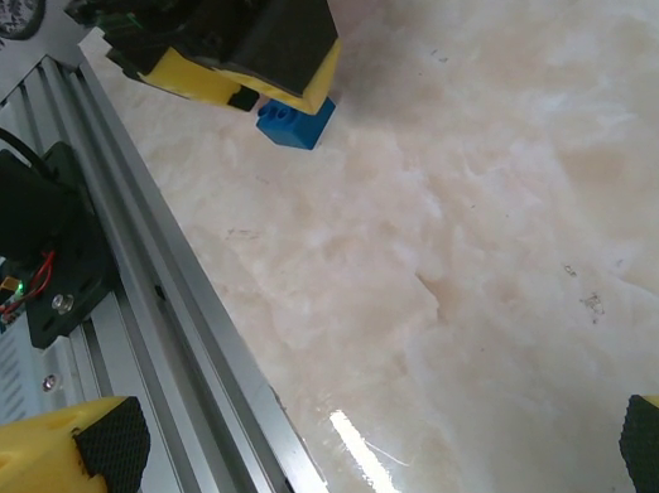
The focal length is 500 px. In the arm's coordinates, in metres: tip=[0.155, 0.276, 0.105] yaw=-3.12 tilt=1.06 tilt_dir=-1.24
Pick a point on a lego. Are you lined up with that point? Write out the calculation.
Lego: at (289, 127)
Spot straight below the gripper: (517, 464)
Error right in the image ≈ -0.094 m
Error up in the image ≈ 0.170 m
Image right, in the arm's axes = (cos(yaw), sin(yaw)) = (cos(-3.12), sin(-3.12)) = (-1.000, -0.022)
Image up, in the arm's axes = (-sin(yaw), cos(yaw)) = (0.022, -1.000)
Move = error right · image right + error up · image up = -0.094 · (-1.000, -0.022) + 0.170 · (0.022, -1.000) = (0.098, -0.168) m
New position = tip + move = (0.155, 0.276) + (0.098, -0.168) = (0.253, 0.108) m
Length of the move = √(0.098² + (-0.168)²) = 0.194 m
Lined up (within 0.02 m)? 0.194 ≥ 0.02, so no
